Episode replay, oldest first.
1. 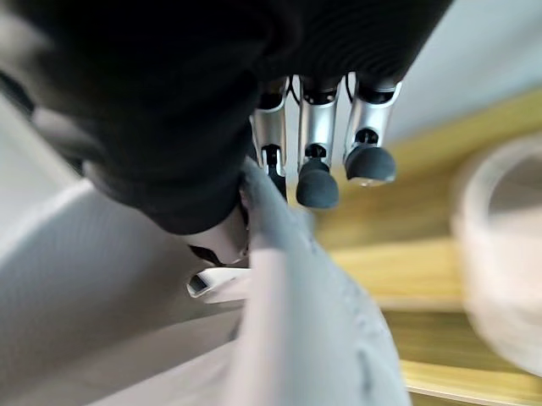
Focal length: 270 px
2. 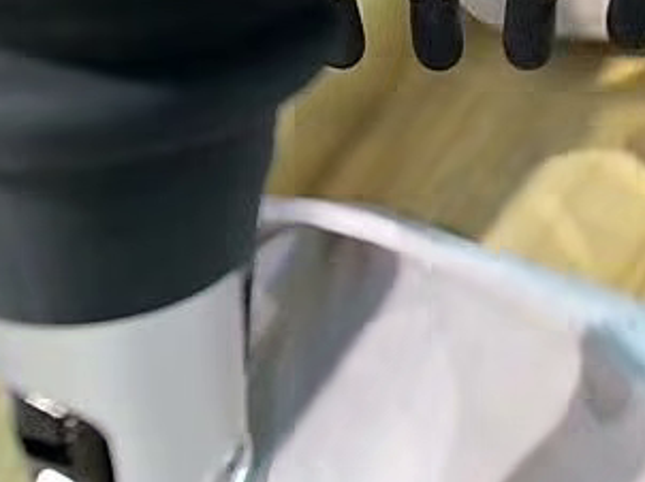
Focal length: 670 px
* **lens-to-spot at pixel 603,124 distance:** 187 mm
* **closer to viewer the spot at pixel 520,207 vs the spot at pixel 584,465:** the spot at pixel 584,465
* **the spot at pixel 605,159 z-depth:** 181 mm
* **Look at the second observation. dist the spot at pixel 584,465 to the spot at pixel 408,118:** 169 mm
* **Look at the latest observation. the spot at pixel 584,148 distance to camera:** 190 mm
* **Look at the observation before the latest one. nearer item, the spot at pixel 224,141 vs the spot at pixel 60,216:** the spot at pixel 224,141
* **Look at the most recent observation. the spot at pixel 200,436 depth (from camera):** 76 mm
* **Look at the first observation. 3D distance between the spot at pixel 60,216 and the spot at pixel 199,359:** 77 mm
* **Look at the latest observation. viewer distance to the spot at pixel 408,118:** 273 mm
